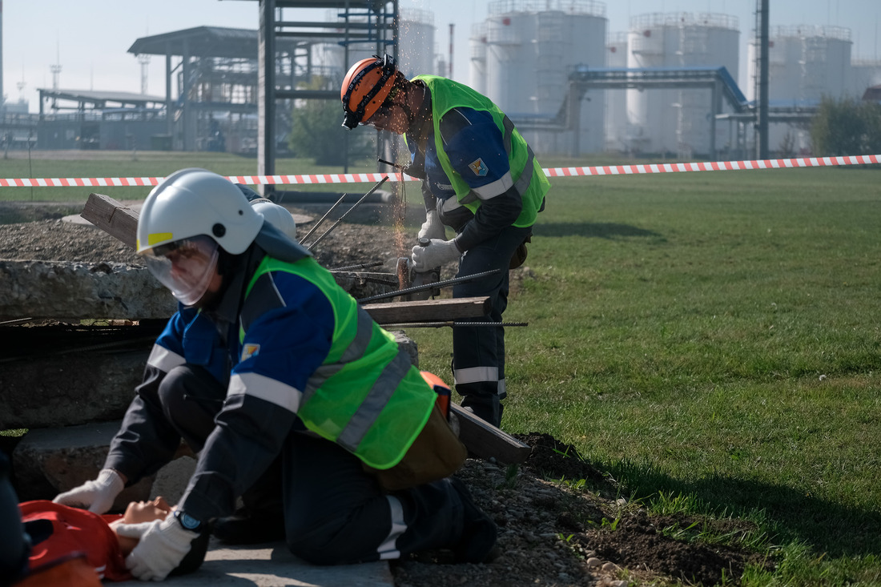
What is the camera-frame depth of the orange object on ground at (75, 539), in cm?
254.7
